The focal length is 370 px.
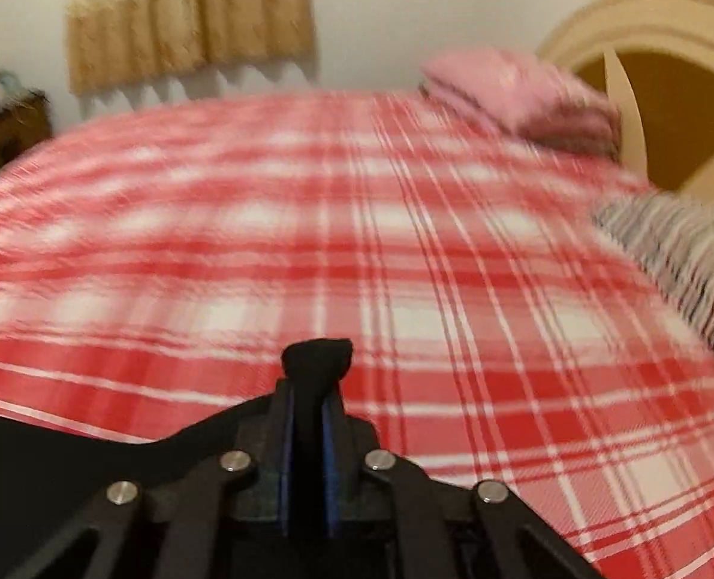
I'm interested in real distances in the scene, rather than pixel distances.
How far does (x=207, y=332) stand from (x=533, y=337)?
29.5 cm

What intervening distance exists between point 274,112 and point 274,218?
2.073ft

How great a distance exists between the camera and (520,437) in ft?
0.767

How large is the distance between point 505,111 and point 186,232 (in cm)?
77.0

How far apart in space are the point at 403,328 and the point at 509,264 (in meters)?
0.171

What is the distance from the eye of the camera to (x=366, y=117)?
87.4 cm

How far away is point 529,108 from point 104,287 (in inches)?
36.14

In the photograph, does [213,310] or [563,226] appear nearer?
[213,310]

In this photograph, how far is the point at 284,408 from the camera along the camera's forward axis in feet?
0.331

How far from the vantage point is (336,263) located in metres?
0.383

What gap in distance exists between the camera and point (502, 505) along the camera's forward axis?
6.5cm

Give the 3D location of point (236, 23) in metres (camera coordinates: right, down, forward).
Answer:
(-0.591, -1.464, 1.541)

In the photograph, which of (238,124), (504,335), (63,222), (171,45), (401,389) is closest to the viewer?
(401,389)

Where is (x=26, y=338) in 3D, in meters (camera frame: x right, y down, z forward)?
(-0.338, 0.051, 0.264)

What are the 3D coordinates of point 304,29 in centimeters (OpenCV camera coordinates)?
(-22.4, -141.0, 161.1)

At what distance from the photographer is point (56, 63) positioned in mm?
1477

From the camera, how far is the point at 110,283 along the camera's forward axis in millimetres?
337

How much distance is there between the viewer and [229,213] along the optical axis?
45.6 cm

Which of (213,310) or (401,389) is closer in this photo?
(401,389)

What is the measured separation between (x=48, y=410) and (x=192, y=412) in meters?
0.135

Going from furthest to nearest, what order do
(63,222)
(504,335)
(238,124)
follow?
1. (238,124)
2. (63,222)
3. (504,335)

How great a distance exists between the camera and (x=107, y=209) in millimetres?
471

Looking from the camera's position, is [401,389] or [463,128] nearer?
[401,389]
